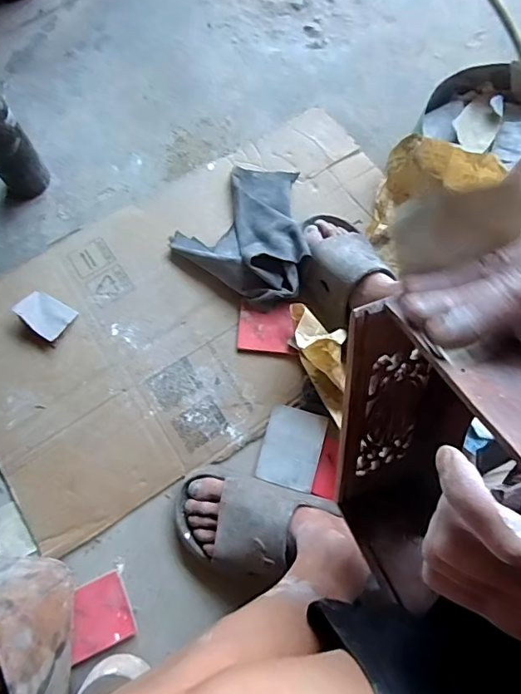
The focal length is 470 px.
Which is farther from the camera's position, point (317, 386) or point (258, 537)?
point (317, 386)

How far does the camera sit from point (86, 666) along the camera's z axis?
0.566 meters

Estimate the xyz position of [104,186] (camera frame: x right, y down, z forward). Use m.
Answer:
(-0.250, -0.256, 0.723)

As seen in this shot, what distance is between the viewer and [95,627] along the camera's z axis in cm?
57.4

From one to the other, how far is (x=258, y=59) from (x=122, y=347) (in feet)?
1.867

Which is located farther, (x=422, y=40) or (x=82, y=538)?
(x=422, y=40)

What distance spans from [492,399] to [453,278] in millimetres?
73

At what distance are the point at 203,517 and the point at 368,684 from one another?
13.49 inches

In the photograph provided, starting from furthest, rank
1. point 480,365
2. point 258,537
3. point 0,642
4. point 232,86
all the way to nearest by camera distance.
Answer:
point 232,86 > point 258,537 > point 0,642 > point 480,365

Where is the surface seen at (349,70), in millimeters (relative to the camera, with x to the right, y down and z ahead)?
(156, -487, 803)

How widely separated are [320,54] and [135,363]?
0.638m

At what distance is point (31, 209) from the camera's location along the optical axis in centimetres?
71.3

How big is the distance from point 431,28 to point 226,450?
2.691 ft

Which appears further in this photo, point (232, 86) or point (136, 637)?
point (232, 86)

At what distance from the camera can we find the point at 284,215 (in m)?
0.682

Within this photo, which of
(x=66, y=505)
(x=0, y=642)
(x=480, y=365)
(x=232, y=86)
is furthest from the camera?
(x=232, y=86)

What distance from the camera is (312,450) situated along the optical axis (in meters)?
0.626

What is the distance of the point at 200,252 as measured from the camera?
2.172 ft

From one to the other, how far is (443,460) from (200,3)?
93.8 centimetres

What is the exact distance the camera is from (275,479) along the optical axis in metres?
0.618

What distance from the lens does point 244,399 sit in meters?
0.648

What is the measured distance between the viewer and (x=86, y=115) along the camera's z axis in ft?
2.501

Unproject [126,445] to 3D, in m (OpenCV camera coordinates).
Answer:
(-0.177, 0.128, 0.624)
